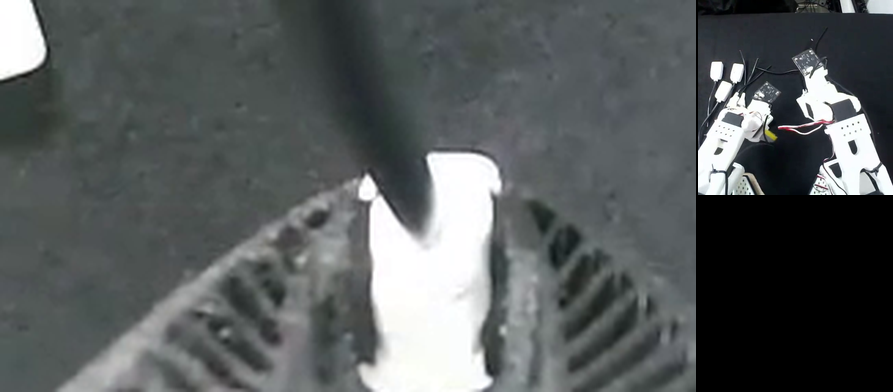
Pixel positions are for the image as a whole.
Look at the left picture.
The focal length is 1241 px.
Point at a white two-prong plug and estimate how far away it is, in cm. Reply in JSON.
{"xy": [429, 338], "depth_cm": 12.4}
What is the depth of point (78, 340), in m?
0.227
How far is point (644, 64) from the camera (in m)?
0.237
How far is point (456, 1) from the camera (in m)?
0.236
